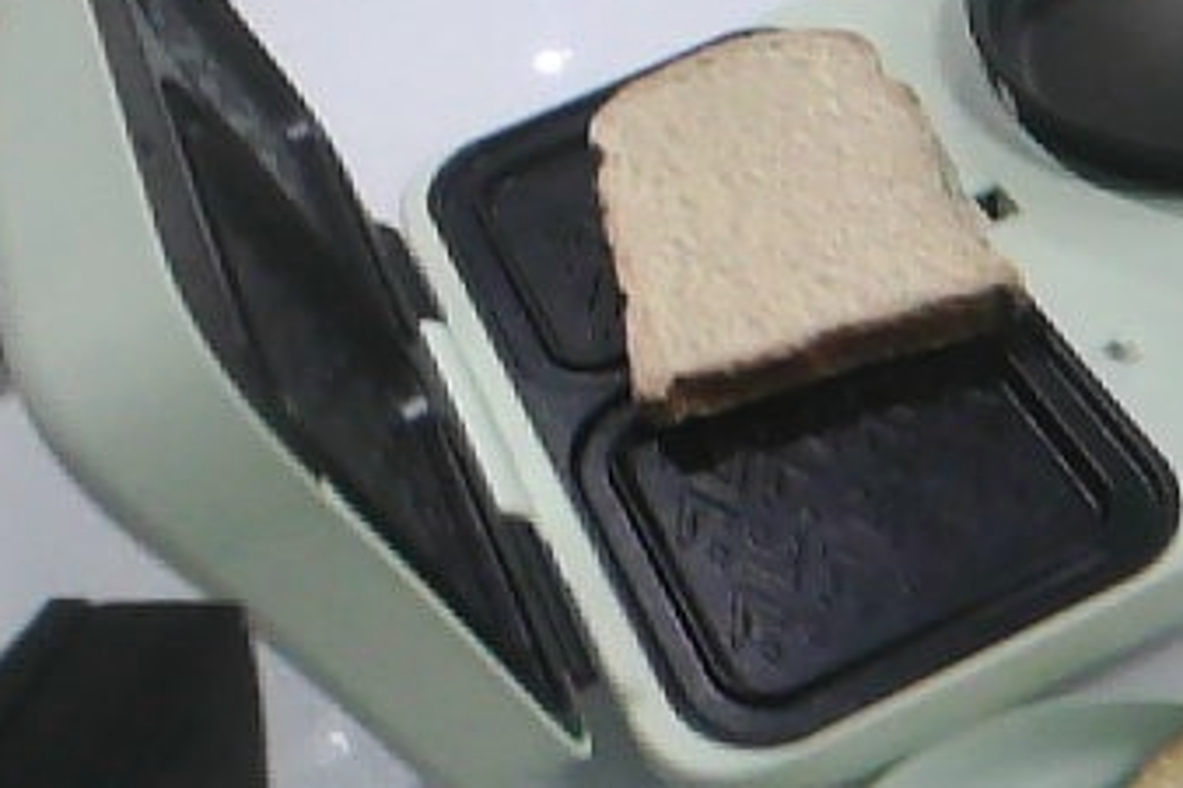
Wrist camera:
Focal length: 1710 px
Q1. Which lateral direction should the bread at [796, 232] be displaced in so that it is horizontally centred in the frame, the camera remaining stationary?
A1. Left

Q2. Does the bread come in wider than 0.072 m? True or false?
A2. True

